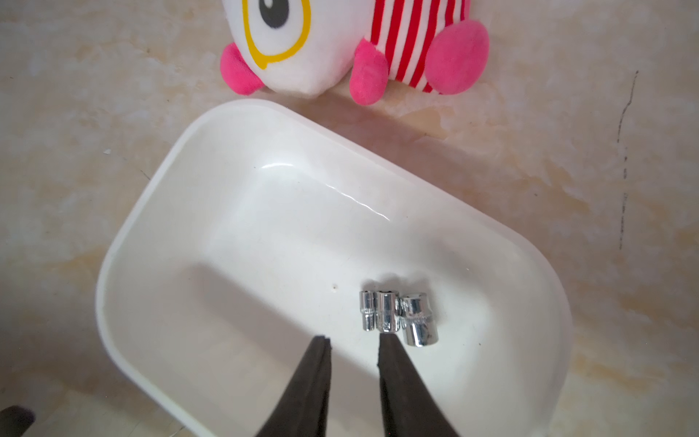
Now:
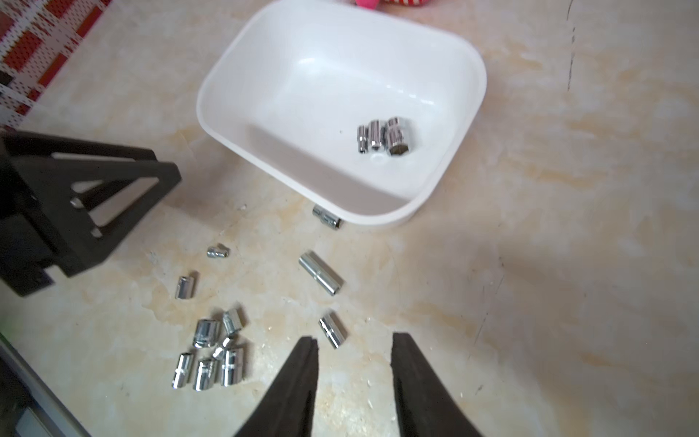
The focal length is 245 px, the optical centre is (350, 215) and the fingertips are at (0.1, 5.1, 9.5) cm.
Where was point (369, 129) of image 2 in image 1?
[377, 299]
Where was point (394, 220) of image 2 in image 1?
out of view
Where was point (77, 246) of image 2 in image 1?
out of view
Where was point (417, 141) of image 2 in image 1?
[440, 311]
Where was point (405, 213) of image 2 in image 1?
out of view
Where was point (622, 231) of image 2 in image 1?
out of view
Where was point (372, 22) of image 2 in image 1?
[375, 169]
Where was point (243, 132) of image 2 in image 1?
[183, 282]
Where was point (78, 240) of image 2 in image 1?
out of view
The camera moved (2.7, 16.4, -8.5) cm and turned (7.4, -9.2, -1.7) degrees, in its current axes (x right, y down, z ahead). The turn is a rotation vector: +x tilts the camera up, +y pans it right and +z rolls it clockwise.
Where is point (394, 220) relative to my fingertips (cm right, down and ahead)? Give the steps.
Match in image 1: out of view, so can't triangulate
Estimated depth ≈ 16.6 cm
Right of the camera = (x - centre x) × depth / focal length = (394 - 350) × 16.6 / 245 = 3.0 cm
Down from the camera = (y - centre y) × depth / focal length = (220 - 215) × 16.6 / 245 = 0.3 cm
From the fingertips = (right, down, depth) - fingertips = (3.0, 0.3, 16.6) - (0.1, 5.1, 9.5) = (2.9, -4.8, 7.1) cm
Between the fingers? no
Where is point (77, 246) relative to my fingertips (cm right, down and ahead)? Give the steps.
Match in image 1: out of view, so can't triangulate
Estimated depth ≈ 15.3 cm
Right of the camera = (x - centre x) × depth / focal length = (77 - 350) × 15.3 / 245 = -17.0 cm
Down from the camera = (y - centre y) × depth / focal length = (246 - 215) × 15.3 / 245 = 1.9 cm
From the fingertips = (right, down, depth) - fingertips = (-17.0, 1.9, 15.3) - (0.1, 5.1, 9.5) = (-17.1, -3.2, 5.8) cm
Between the fingers? no
